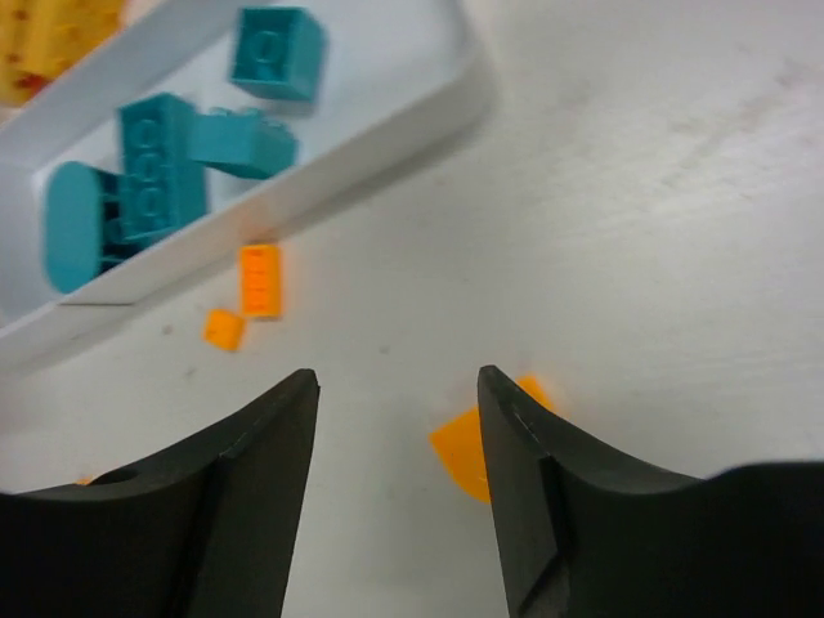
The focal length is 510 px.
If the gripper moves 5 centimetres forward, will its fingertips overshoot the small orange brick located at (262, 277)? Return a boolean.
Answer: False
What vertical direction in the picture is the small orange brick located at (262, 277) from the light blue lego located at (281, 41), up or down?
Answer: Down
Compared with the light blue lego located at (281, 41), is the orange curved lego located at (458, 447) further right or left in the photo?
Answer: Right
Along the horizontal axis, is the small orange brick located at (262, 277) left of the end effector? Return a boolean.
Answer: True
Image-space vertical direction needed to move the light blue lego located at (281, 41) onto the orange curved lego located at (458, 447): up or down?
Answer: Down
